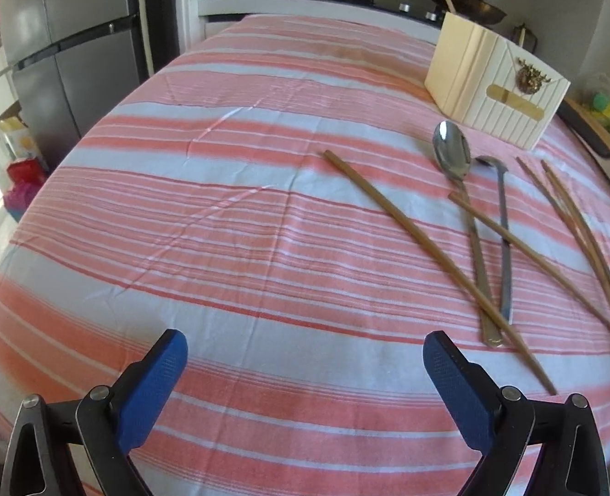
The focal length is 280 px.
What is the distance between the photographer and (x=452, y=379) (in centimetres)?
7.9

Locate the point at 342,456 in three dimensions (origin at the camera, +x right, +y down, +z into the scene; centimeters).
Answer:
(1.6, 8.6, 9.3)

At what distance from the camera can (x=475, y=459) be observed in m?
0.09

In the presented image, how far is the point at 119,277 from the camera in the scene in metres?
0.13

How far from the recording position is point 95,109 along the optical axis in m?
0.75

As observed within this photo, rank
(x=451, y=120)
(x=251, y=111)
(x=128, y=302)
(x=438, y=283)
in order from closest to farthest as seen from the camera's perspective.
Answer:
(x=128, y=302), (x=438, y=283), (x=251, y=111), (x=451, y=120)

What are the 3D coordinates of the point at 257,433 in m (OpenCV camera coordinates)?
(-0.019, 0.075, 0.096)

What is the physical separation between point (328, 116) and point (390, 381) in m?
0.22

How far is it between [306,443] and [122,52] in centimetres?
100.8

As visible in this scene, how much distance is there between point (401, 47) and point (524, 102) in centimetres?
34.5

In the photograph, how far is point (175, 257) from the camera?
0.462 ft

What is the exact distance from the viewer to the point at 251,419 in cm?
10.0

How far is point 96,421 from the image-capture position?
0.158 feet

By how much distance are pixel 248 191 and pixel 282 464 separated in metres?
0.15

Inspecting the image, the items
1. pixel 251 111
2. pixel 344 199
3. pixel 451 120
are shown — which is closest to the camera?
pixel 344 199

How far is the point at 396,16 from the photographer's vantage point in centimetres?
52.2

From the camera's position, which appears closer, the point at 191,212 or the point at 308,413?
the point at 308,413

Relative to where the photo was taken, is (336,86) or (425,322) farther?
(336,86)

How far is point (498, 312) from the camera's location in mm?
136

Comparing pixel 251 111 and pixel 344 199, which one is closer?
pixel 344 199

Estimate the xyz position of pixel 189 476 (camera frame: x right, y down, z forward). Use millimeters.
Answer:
(-47, 93, 80)

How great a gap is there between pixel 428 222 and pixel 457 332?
0.249 feet

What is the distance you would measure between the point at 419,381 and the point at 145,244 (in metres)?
0.16
